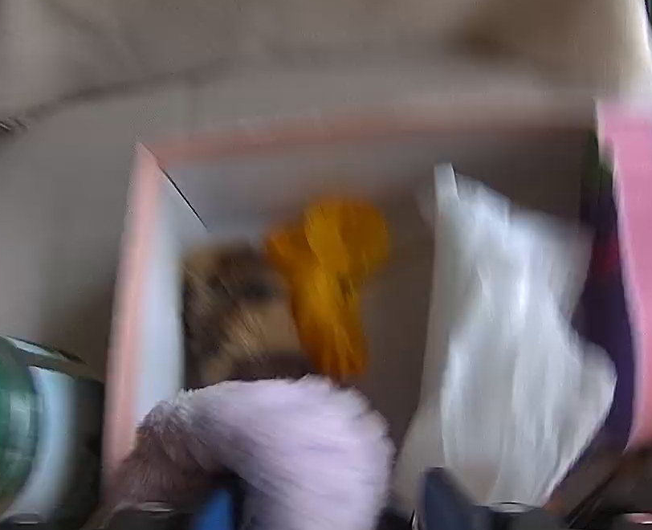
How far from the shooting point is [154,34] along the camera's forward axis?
284 millimetres

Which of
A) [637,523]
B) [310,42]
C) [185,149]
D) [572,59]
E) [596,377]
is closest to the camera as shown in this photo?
[637,523]

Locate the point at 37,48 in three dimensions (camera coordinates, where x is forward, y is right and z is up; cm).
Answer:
(27.0, -14.7, 11.6)

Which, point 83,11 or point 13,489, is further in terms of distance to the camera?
point 83,11

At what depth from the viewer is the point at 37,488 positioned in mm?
180

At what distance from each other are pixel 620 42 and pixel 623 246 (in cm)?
13.8

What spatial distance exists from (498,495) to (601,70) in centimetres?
20.9

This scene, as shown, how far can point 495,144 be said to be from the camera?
0.21 metres

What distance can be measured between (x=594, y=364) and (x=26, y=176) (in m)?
0.29

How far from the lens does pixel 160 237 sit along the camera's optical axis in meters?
0.21

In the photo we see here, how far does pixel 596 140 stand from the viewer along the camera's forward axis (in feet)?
0.59

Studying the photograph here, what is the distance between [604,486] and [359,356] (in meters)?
0.10

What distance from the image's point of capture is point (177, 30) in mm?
283

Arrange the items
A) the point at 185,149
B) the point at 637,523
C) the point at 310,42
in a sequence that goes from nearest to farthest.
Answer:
the point at 637,523
the point at 185,149
the point at 310,42

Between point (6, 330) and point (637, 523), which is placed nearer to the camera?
point (637, 523)

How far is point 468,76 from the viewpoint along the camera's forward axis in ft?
0.89

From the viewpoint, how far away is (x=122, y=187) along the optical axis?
28.5 centimetres

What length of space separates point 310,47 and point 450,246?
0.16 meters

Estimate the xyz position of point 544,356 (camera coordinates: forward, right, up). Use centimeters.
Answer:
(16.1, 6.2, -2.5)

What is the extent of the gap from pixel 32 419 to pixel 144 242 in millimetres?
71

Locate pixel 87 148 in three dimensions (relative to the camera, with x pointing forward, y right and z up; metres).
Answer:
(0.300, -0.127, 0.065)

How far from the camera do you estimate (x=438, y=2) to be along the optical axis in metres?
0.26

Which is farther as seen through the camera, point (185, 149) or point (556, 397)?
point (185, 149)
